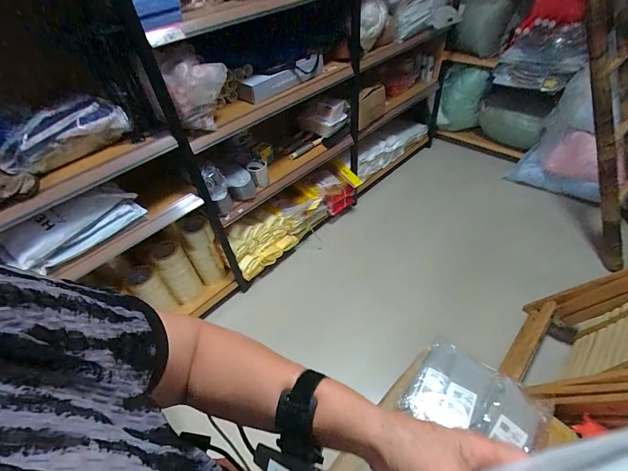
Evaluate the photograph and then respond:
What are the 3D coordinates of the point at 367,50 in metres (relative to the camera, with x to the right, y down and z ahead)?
(0.237, -0.818, 1.397)

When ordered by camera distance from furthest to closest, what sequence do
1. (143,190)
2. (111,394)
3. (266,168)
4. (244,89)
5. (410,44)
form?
(410,44)
(266,168)
(244,89)
(143,190)
(111,394)

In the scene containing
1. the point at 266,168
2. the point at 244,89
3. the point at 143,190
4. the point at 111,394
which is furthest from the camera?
the point at 266,168

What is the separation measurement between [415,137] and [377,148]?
15.75 inches

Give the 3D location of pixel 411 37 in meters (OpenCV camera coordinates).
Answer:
(0.487, -0.992, 1.575)

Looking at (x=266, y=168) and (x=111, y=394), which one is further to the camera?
(x=266, y=168)

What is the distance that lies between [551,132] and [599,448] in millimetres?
2093

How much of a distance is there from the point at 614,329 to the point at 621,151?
1017mm

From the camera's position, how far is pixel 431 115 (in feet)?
7.14

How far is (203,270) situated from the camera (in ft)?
5.10

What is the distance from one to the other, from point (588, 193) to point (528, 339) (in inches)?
45.55

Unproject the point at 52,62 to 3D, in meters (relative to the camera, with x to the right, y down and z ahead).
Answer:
(-0.754, -0.499, 0.908)

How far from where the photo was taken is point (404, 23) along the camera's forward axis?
1420 millimetres

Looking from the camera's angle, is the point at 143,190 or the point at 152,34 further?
the point at 143,190

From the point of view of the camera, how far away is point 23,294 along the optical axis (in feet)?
0.62

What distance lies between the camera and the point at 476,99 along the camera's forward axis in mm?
2021

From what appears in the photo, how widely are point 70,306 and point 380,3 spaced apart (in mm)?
1417

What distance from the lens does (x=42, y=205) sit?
3.159ft

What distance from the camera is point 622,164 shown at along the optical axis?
1.56 meters

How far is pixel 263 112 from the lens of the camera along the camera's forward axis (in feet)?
4.15

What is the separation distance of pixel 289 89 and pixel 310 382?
128.4 cm

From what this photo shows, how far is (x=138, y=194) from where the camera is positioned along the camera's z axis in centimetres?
110.0

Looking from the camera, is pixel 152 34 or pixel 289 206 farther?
pixel 289 206
